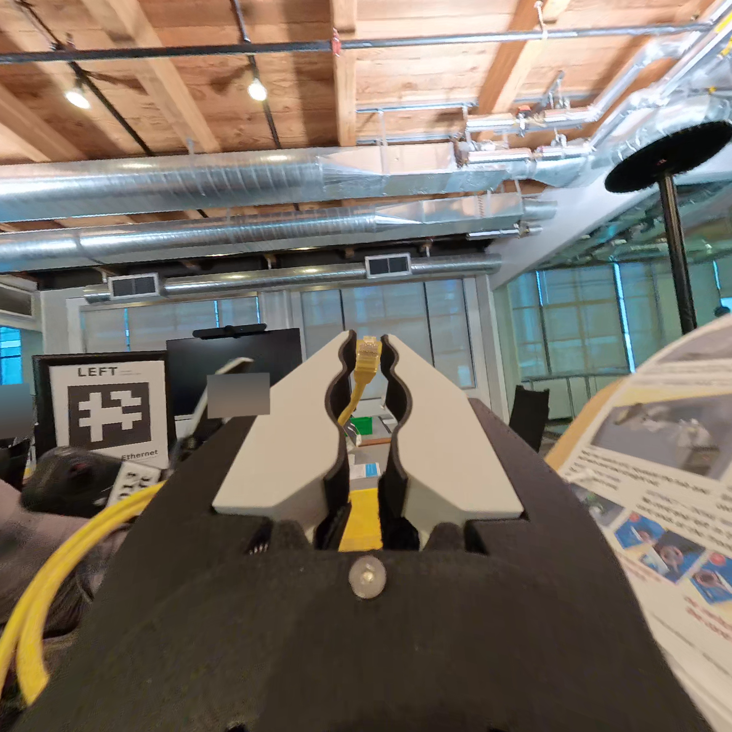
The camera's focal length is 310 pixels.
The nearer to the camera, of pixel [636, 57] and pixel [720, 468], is pixel [720, 468].
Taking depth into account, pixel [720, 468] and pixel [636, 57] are 11 feet apart.
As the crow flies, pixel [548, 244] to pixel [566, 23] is 7 feet.
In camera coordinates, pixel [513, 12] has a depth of 7 feet.
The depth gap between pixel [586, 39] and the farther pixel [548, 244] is 5 feet.
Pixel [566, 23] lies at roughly 7 feet from the camera.
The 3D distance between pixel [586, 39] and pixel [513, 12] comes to 2 feet.
